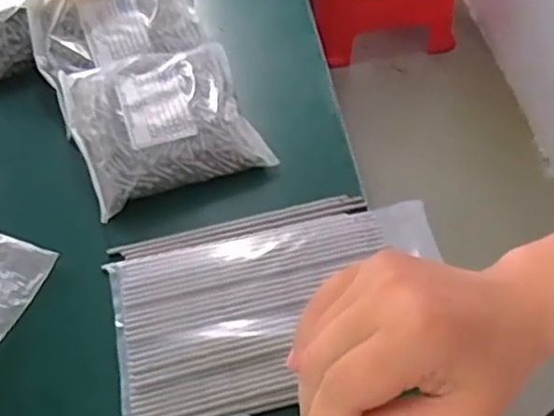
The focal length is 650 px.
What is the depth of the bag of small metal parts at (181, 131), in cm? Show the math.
Edge pixels: (65, 128), (230, 72)
Actual size: about 19.1 cm
Size in the image = sqrt((230 - 65)^2 + (128 - 72)^2) = 174 px
Depth = focal length * actual size / size in the image = 650 * 19.1 / 174 = 71.4 cm
